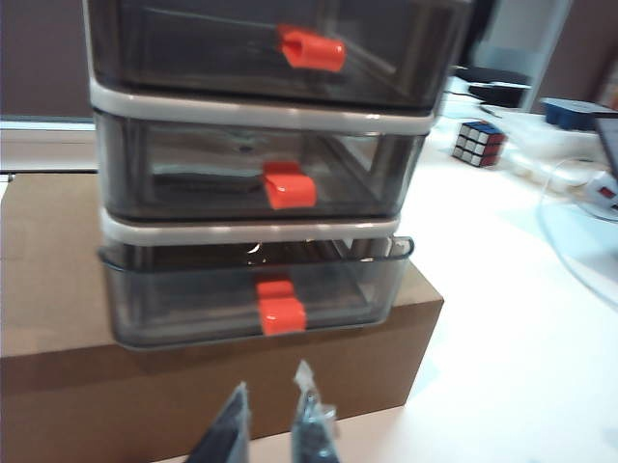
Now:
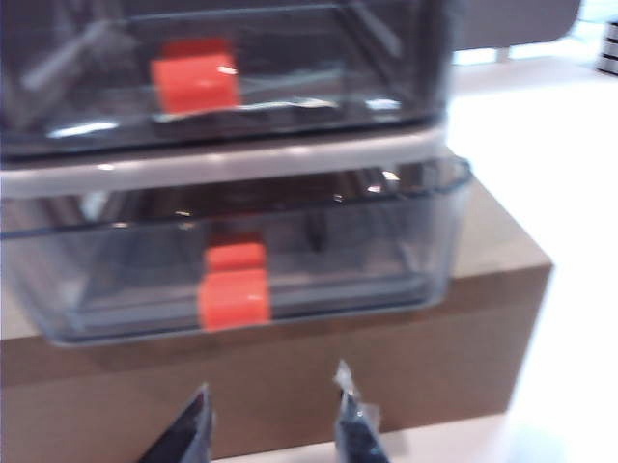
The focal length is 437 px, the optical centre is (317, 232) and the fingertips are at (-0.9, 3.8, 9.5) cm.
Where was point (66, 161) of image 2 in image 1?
[179, 224]
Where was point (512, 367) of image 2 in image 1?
[412, 371]
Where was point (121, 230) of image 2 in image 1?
[202, 270]
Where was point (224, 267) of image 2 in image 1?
[270, 295]
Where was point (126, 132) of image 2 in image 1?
[223, 209]
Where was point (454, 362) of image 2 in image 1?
[379, 366]
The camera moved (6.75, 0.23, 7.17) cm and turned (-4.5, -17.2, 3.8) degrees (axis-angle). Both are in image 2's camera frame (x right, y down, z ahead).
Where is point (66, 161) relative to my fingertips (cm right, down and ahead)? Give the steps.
In image 1: (179, 224)
Lens distortion: small
With the camera's turn undone = (179, 224) rotated by (4.5, 17.2, -3.8) degrees = (313, 195)
Parallax in x = 313 - 66 = 247 px
Pixels from centre = 313 - 317 = -4 px
Depth = (focal length * move right - pixels from centre * move ahead) / parallax = (437 * 6.75 - (-4) * 7.17) / 247 = (2949.75 - (-28.68)) / 247 = 2978.43 / 247 = 12.1 cm
Right of the camera = (x - centre x) * depth / focal length = (66 - 317) * 12.1 / 437 = -6.9 cm
Down from the camera = (y - centre y) * depth / focal length = (161 - 232) * 12.1 / 437 = -2.0 cm
Offset = (right, down, depth) - fingertips = (-6.9, -2.0, 12.1) - (-0.9, 3.8, 9.5) = (-6.0, -5.8, 2.6) cm
Between the fingers? no
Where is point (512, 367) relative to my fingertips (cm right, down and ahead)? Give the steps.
In image 1: (412, 371)
Lens distortion: small
With the camera's turn undone = (412, 371) rotated by (4.5, 17.2, -3.8) degrees = (569, 337)
Parallax in x = 569 - 512 = 57 px
Pixels from centre = 569 - 317 = 252 px
Depth = (focal length * move right - pixels from centre * move ahead) / parallax = (437 * 6.75 - 252 * 7.17) / 57 = (2949.75 - 1806.84) / 57 = 1142.91 / 57 = 20.1 cm
Right of the camera = (x - centre x) * depth / focal length = (512 - 317) * 20.1 / 437 = 9.0 cm
Down from the camera = (y - centre y) * depth / focal length = (367 - 232) * 20.1 / 437 = 6.2 cm
Offset = (right, down, depth) - fingertips = (9.0, 6.2, 20.1) - (-0.9, 3.8, 9.5) = (9.9, 2.4, 10.6) cm
Between the fingers? no
